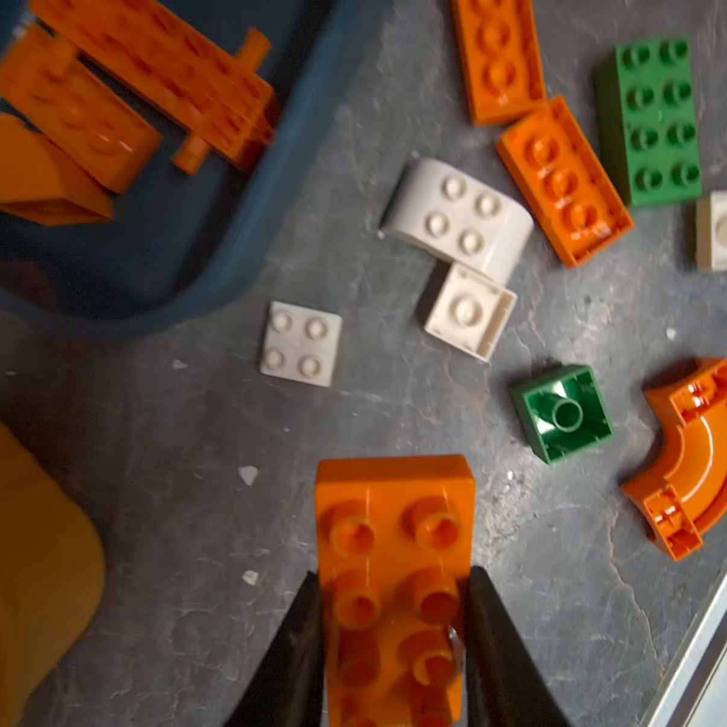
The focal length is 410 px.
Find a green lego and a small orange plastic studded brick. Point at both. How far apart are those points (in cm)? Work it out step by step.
Green lego: at (644, 92), depth ≈ 17.2 cm
Small orange plastic studded brick: at (394, 508), depth ≈ 7.7 cm
Difference in the image plane ≈ 17.1 cm
Depth difference = 17.2 - 7.7 = 9.5 cm
Straight-line distance = √(difference in the image plane² + depth difference²) = √(17.1² + 9.5²) = 19.6 cm
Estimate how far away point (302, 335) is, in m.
0.187
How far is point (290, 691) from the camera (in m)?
0.064
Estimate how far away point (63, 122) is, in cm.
17.4
